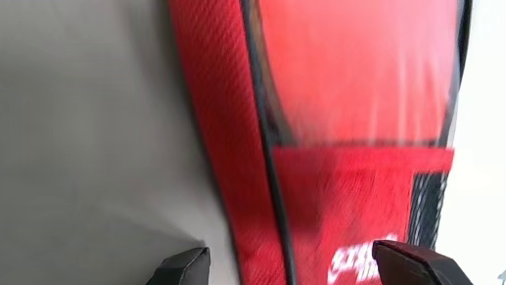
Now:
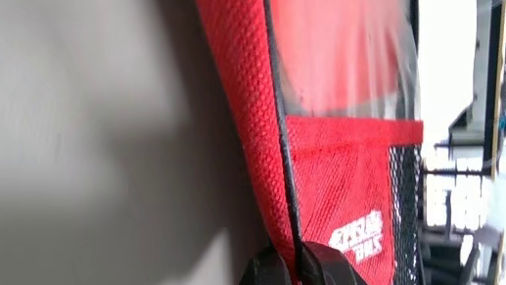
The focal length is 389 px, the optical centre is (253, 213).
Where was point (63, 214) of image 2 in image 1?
out of view
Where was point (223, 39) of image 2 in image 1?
moved
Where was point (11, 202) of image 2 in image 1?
out of view
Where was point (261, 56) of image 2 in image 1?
moved
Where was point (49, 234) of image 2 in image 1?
out of view
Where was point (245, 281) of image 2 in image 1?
on the gripper
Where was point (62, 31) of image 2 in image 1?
out of view
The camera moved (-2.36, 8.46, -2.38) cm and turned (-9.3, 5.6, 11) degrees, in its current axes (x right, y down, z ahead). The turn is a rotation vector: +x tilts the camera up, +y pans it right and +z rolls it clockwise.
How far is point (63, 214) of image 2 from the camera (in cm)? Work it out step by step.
Same point in image 1: out of view, so can't triangulate
Depth ≈ 8.7 cm
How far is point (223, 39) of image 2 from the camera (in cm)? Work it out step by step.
Same point in image 1: it moved, so can't triangulate
Depth ≈ 7.5 cm
